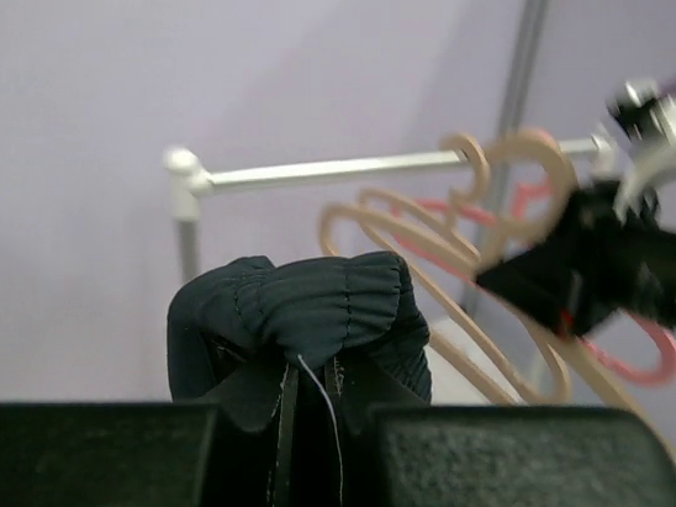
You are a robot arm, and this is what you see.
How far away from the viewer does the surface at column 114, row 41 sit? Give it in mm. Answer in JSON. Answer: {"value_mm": 548}
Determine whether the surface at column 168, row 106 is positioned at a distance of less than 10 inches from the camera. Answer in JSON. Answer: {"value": false}
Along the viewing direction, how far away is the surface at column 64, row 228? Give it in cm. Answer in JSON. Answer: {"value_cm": 61.4}
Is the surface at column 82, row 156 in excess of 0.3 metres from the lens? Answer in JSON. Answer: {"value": true}
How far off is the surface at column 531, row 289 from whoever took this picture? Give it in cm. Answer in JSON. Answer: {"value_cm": 34.5}
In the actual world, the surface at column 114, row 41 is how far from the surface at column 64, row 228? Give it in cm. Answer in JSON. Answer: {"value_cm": 24.4}
